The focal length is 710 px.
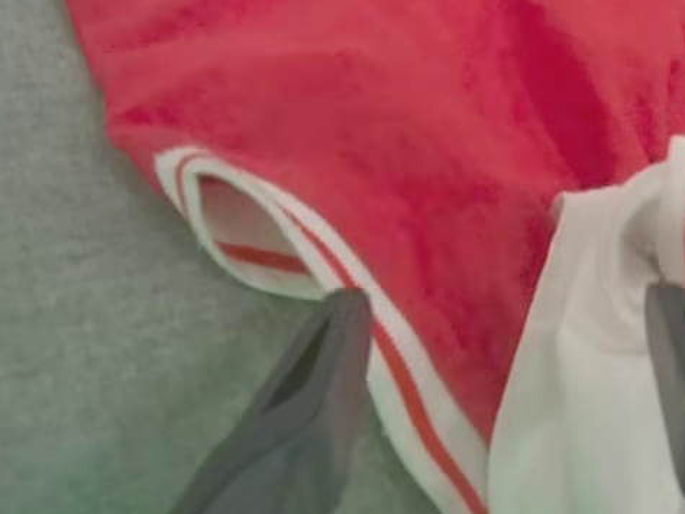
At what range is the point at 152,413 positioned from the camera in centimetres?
13.2

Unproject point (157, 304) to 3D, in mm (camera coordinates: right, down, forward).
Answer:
(-33, 8, 142)

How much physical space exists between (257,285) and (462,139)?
0.179 feet

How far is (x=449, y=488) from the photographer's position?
0.430 feet

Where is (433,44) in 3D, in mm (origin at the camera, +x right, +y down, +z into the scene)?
(22, -55, 179)

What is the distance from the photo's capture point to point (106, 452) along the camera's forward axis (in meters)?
0.128

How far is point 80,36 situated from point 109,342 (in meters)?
0.074

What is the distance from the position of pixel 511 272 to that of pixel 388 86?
50mm

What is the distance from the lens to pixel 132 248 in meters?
0.148

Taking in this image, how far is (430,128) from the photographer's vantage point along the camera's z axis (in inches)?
6.16

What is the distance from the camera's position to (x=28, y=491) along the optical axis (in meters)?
0.124

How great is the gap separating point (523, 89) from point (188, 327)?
10.4 centimetres

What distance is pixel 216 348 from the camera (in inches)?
5.52

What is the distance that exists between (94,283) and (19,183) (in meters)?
0.026

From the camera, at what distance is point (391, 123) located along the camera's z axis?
0.155 metres

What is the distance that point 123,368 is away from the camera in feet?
0.445

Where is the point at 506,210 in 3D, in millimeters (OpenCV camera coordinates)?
(35, -10, 153)
